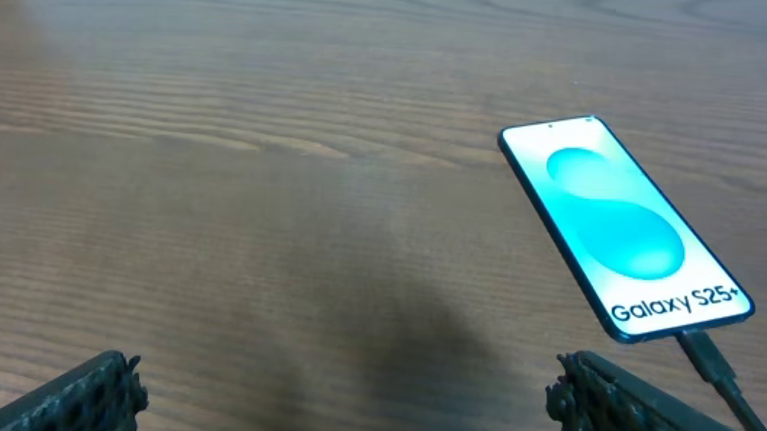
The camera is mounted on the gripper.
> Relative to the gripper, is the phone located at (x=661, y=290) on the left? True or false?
False.
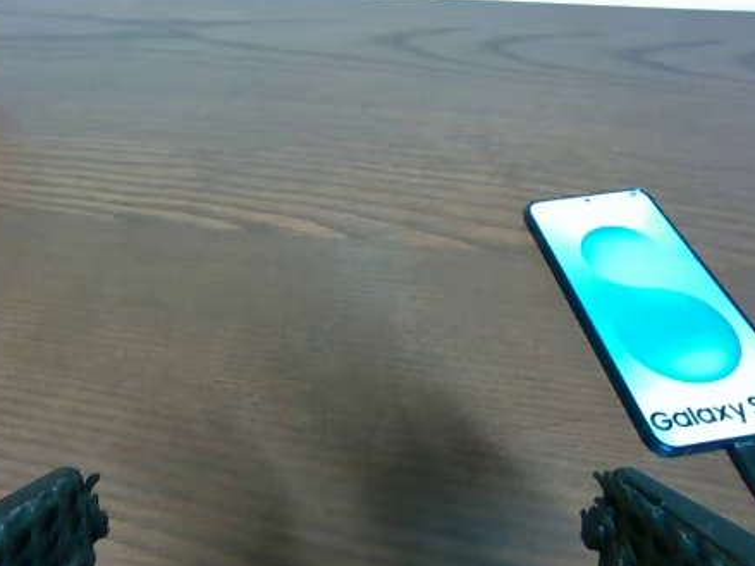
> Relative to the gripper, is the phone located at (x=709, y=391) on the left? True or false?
False.
